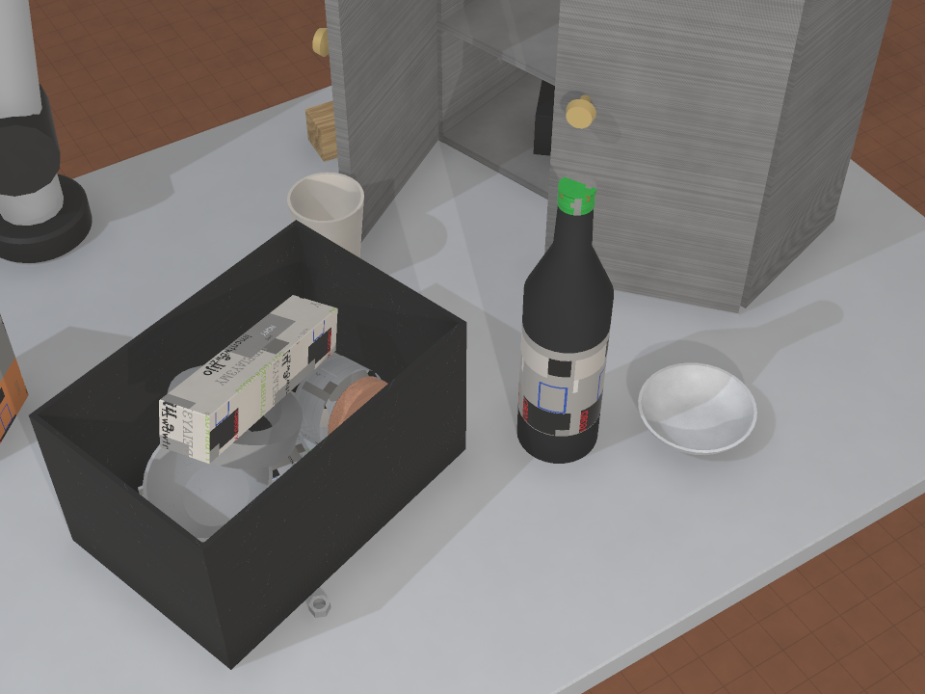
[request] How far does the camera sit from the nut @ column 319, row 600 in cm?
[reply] 116 cm.
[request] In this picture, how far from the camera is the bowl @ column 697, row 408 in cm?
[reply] 131 cm.
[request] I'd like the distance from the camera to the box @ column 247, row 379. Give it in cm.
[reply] 107 cm.
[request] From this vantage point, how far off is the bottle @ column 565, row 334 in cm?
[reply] 114 cm.
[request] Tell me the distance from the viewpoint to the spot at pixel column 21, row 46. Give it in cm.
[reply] 130 cm.
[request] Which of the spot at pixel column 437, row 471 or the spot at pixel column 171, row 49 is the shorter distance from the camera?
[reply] The spot at pixel column 437, row 471.
